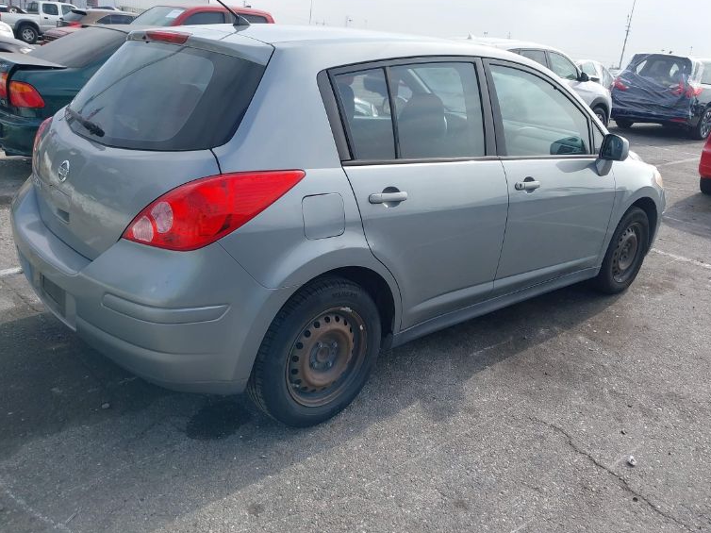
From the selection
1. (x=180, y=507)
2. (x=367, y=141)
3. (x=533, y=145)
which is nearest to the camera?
(x=180, y=507)

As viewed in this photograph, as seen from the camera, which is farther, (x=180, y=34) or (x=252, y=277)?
(x=180, y=34)

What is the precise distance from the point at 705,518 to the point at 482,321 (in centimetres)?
189

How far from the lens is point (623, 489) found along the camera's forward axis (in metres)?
2.88

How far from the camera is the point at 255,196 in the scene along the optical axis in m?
2.58

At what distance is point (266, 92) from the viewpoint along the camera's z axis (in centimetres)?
272

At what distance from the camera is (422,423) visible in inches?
127

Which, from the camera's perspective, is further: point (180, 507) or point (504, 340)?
point (504, 340)

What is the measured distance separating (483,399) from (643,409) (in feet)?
2.80

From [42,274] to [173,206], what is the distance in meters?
0.89

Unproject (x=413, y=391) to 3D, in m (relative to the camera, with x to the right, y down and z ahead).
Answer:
(0.30, 0.65, 3.50)

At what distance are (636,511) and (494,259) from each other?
1431mm

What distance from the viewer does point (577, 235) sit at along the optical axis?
4.16m

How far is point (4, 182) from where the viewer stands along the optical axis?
6.50m

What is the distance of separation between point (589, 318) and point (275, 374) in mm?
2616

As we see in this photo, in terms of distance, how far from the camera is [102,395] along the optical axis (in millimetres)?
3192

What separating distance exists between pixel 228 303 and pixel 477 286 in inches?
62.3

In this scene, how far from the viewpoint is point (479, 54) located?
361 centimetres

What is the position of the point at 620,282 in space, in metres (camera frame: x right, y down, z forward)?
(1.96, 0.12, 4.93)

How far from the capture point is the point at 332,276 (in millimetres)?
2916

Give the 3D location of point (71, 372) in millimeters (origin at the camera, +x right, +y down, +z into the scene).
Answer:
(-1409, 523, 3348)

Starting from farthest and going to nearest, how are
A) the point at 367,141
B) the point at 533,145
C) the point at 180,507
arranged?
the point at 533,145 → the point at 367,141 → the point at 180,507

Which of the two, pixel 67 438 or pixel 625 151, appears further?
pixel 625 151
